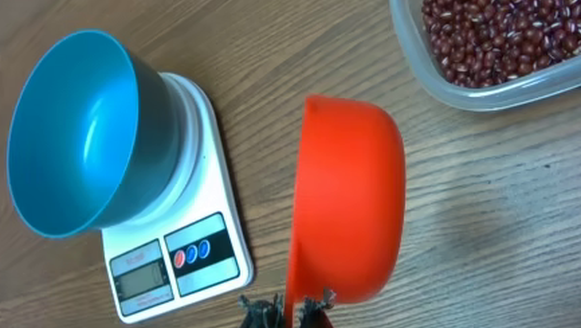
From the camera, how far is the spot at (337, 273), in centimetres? 10.8 centimetres
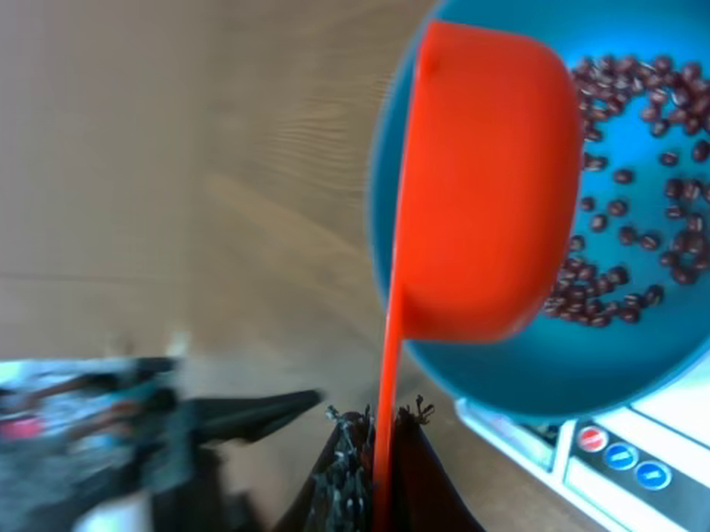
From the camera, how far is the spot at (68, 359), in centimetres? 87.8 centimetres
